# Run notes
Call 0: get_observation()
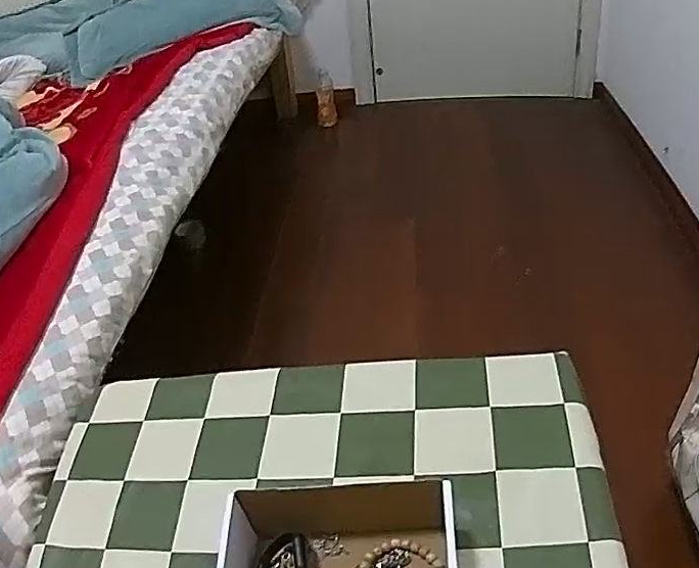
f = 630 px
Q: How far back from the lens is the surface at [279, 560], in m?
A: 0.50 metres
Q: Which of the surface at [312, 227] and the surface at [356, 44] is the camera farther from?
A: the surface at [356, 44]
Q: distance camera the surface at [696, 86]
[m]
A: 1.42 metres
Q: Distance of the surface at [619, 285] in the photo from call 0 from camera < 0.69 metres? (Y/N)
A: N
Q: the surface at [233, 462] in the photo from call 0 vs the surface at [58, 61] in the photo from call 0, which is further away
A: the surface at [58, 61] in the photo from call 0
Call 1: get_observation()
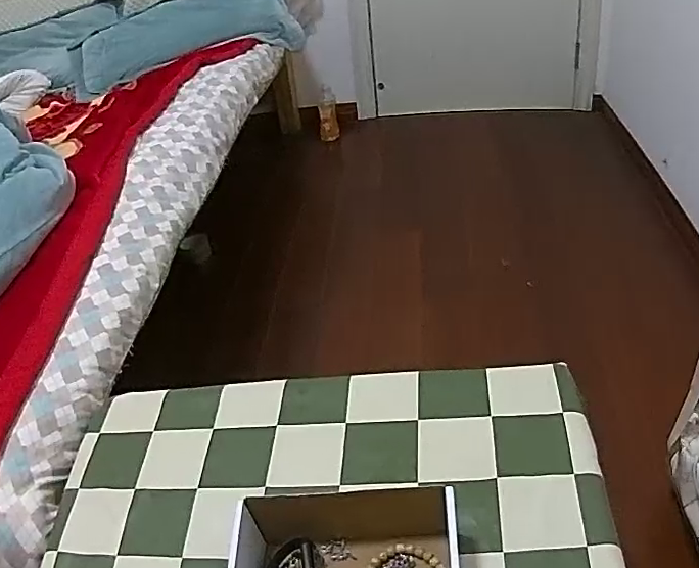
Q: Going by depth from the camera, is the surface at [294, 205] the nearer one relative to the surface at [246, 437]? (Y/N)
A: N
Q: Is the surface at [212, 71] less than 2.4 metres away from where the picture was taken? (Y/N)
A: Y
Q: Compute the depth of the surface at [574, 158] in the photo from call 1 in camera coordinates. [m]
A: 2.04 metres
